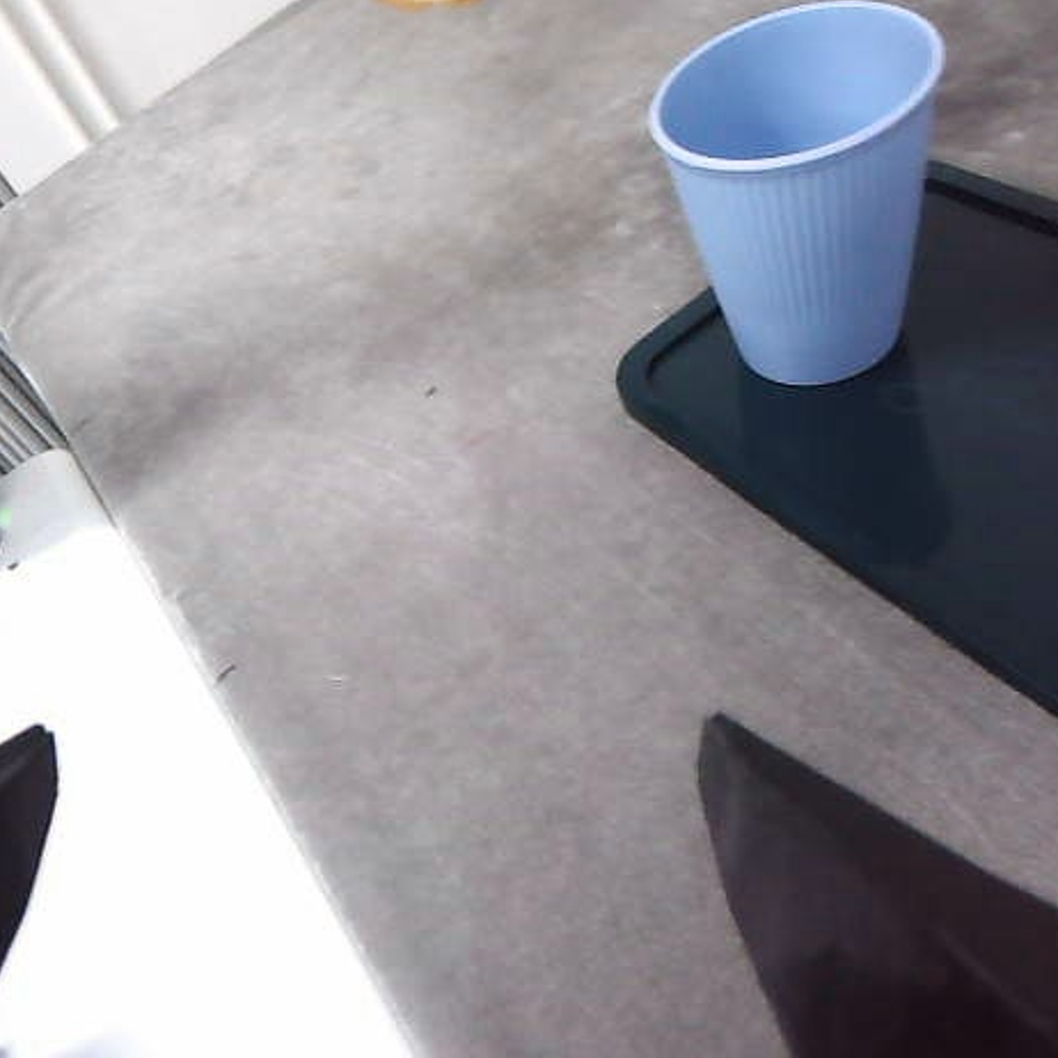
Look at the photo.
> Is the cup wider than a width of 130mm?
no
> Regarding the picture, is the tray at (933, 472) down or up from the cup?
down
